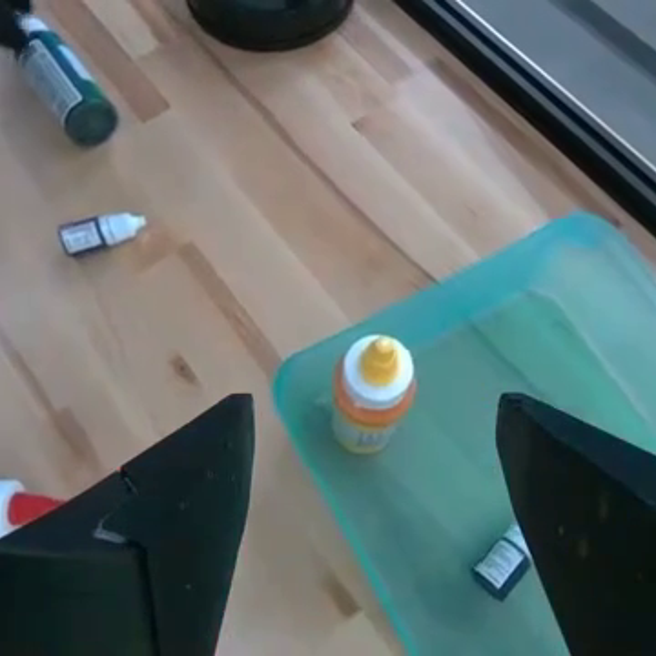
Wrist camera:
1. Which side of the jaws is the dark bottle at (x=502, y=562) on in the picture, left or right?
Right
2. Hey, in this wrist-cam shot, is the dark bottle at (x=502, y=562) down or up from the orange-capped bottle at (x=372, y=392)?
Down
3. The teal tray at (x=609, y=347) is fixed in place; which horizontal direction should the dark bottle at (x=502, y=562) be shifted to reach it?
Right
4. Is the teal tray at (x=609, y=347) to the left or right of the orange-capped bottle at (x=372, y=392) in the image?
Right
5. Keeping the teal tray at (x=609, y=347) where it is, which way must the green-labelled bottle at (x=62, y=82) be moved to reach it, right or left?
Right
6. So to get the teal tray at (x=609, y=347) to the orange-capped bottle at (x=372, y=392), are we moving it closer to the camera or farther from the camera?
Closer
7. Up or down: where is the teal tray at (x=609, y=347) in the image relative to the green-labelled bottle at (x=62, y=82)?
Down
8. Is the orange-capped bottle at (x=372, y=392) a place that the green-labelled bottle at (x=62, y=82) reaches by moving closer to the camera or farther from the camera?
Closer
